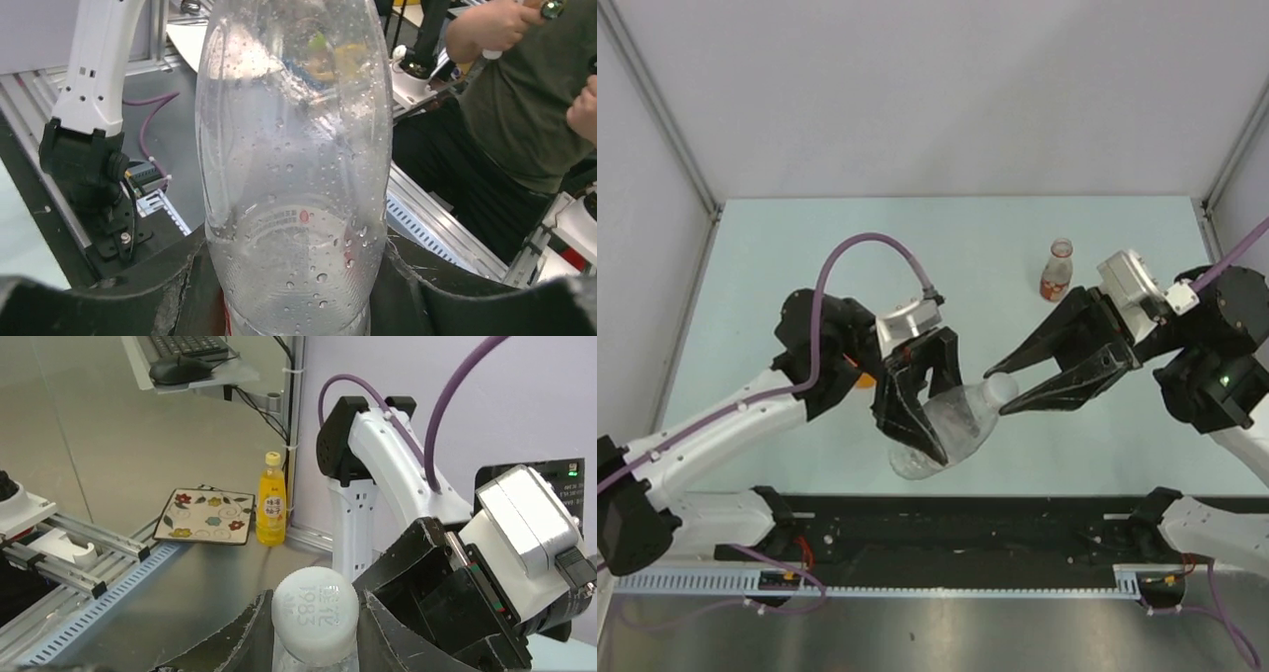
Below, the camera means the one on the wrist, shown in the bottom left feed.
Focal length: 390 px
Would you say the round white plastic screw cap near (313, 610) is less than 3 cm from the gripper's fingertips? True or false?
true

